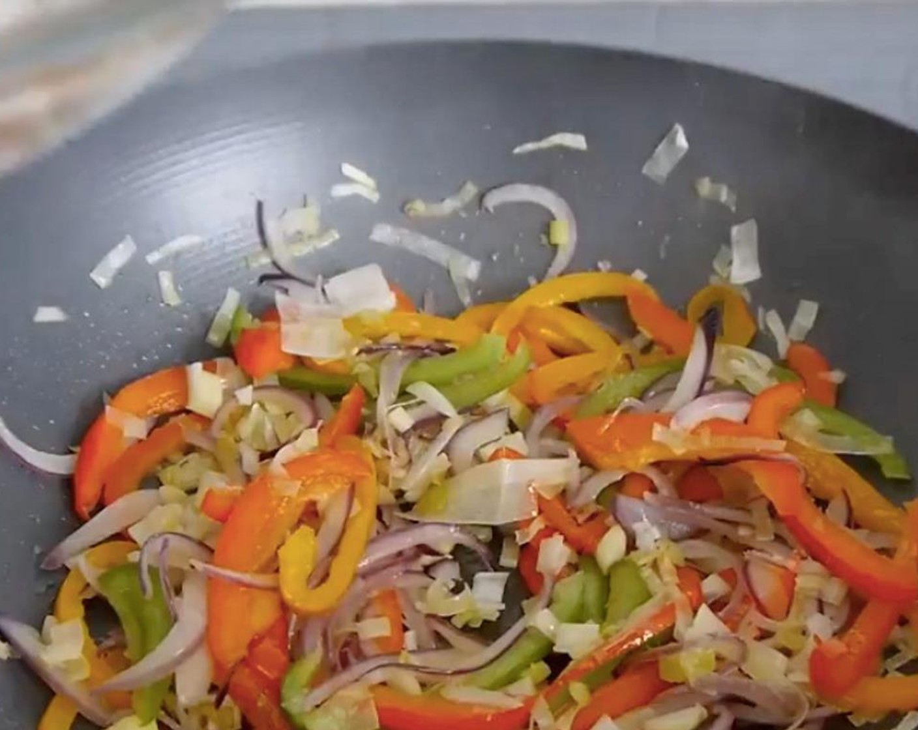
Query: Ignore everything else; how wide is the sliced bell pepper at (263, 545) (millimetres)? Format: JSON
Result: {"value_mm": 15}
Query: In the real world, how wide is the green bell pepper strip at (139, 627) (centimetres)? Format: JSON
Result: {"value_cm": 1.2}
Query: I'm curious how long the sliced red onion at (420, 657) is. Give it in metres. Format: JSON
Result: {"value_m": 0.068}
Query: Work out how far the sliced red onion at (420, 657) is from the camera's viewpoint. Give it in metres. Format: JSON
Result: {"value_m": 0.497}
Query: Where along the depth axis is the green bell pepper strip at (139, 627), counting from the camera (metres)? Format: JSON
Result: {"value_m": 0.500}
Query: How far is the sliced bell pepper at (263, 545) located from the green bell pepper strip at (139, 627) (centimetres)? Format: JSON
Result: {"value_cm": 3.7}
